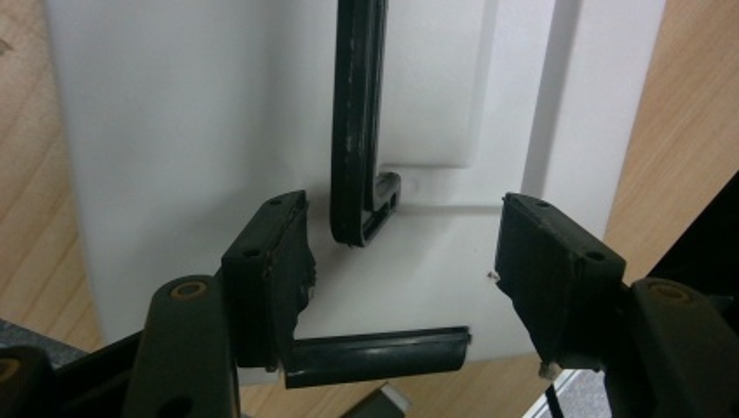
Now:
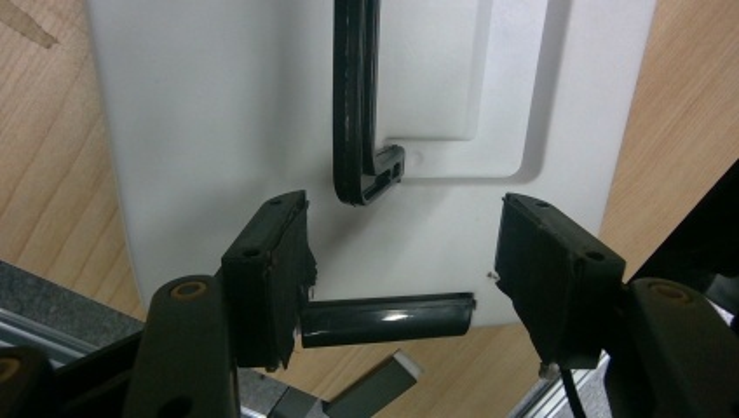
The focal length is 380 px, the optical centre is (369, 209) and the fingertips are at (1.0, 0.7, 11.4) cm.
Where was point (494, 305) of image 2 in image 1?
[489, 339]
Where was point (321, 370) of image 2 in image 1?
[303, 407]
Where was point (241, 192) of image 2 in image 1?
[224, 206]
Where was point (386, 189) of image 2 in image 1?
[384, 223]
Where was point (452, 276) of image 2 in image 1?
[448, 309]
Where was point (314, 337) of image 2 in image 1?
[300, 375]
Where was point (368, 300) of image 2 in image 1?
[360, 336]
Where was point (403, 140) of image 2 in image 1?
[399, 167]
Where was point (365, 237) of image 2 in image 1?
[358, 270]
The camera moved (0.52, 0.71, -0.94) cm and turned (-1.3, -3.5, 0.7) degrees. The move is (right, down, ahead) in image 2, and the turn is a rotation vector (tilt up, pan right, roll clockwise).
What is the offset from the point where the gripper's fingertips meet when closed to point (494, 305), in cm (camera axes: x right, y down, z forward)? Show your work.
Match in image 1: (489, 339)
Lens distortion: small
Without the rotation = (489, 339) rotated by (1.3, 3.5, -0.7) degrees = (516, 330)
Parallax in y = 330 − 305 = 25 px
Pixels from centre = 330 − 209 = 121 px
Depth = (focal length × move down − pixels from centre × move ahead) ÷ parallax = (380 × 0.71 − 121 × (-0.94)) ÷ 25 = (269.8 − (-113.74)) ÷ 25 = 383.54 ÷ 25 = 15.3 cm
Right of the camera = (x − centre x) × depth ÷ focal length = (494 − 369) × 15.3 ÷ 380 = 5.0 cm
Down from the camera = (y − centre y) × depth ÷ focal length = (305 − 209) × 15.3 ÷ 380 = 3.9 cm
Offset = (right, down, depth) − fingertips = (5.0, 3.9, 15.3) − (1.0, 0.7, 11.4) = (4.0, 3.2, 3.9) cm
Is that point where the fingertips would close? no
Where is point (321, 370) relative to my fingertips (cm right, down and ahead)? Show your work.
Match in image 1: (303, 407)
Lens distortion: small, but the point shifts too little to triangulate reliably
Depth ≈ 17.8 cm
Right of the camera = (x − centre x) × depth ÷ focal length = (321 − 369) × 17.8 ÷ 380 = -2.2 cm
Down from the camera = (y − centre y) × depth ÷ focal length = (370 − 209) × 17.8 ÷ 380 = 7.5 cm
Offset = (right, down, depth) − fingertips = (-2.2, 7.5, 17.8) − (1.0, 0.7, 11.4) = (-3.2, 6.8, 6.4) cm
Is that point where the fingertips would close? no
